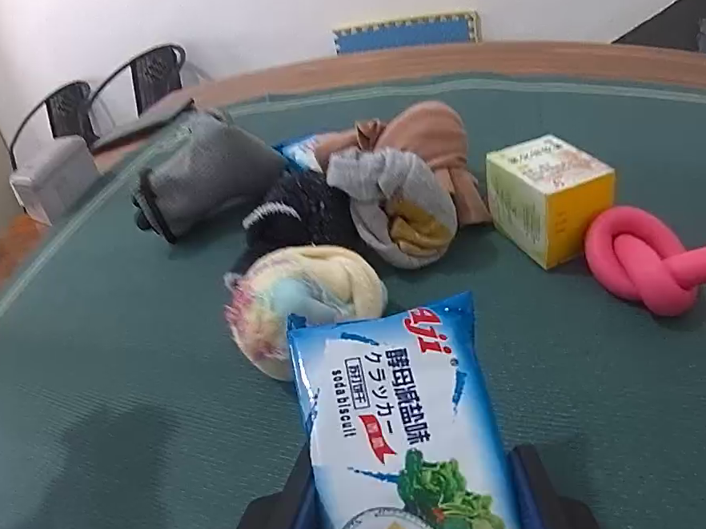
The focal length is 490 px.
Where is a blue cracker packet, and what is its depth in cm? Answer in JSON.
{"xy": [419, 516], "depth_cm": 9.5}
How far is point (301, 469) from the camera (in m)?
0.099
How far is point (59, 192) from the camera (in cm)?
39.9
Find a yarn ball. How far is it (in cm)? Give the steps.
Position in the image: (322, 285)
Endpoints: (237, 345), (362, 257)
Size in the image = √((362 - 237)² + (345 - 257)²) = 153 px
Actual size ≈ 6.0 cm
Distance from the camera = focal length × actual size / size in the image = 490 × 6.0 / 153 = 19.2 cm
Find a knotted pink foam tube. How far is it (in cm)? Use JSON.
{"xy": [637, 259], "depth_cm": 19.8}
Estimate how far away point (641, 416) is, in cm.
17.1
